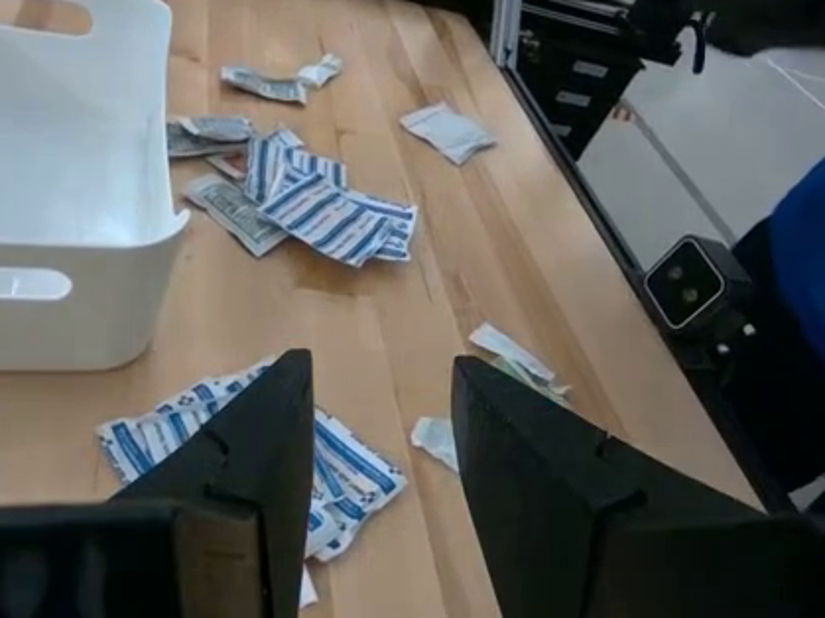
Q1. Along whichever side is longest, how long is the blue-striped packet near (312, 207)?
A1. The longest measurement of the blue-striped packet near (312, 207) is around 6.4cm.

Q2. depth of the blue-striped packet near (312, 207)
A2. Looking through the camera, the blue-striped packet near (312, 207) is about 36.3cm away.

